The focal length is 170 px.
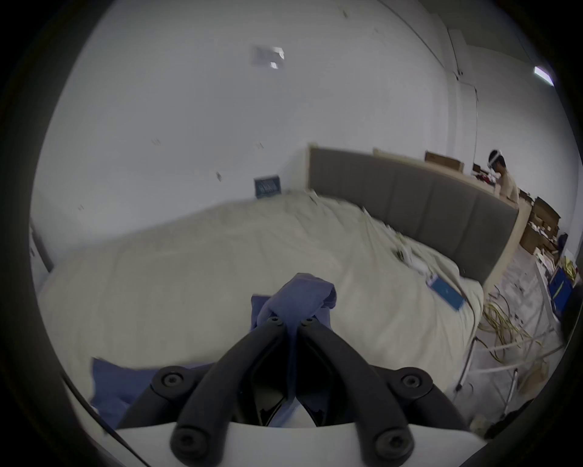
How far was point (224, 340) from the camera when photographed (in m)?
0.295

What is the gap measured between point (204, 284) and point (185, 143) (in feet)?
2.561

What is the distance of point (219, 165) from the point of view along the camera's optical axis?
89.4 centimetres

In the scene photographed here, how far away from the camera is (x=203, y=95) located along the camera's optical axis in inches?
25.57

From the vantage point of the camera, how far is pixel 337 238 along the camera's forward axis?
0.598 meters

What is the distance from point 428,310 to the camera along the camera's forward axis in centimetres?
32.7

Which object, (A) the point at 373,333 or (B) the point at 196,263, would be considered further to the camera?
(B) the point at 196,263

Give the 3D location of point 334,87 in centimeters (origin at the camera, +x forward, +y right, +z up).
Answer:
(95.5, 31.9, 110.1)

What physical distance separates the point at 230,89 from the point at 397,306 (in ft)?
3.998

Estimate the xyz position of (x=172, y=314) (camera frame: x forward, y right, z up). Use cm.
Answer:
(32.8, -29.6, -20.0)

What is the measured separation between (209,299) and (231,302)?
62mm

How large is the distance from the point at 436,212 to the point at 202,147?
112.2 cm

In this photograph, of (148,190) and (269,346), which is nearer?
(269,346)

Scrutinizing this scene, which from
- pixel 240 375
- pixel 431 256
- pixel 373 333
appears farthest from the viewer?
pixel 431 256

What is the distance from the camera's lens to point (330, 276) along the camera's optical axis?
454 mm

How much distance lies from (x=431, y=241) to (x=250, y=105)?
3.659 feet

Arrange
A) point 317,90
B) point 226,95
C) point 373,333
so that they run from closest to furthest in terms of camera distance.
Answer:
point 373,333 < point 226,95 < point 317,90

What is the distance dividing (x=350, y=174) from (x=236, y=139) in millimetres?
667

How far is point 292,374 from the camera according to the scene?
0.259 feet

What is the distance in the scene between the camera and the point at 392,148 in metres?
1.549

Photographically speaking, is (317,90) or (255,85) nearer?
(255,85)

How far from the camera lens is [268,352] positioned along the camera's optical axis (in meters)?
0.066

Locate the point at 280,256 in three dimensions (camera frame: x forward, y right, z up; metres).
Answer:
(0.529, -0.037, -0.068)
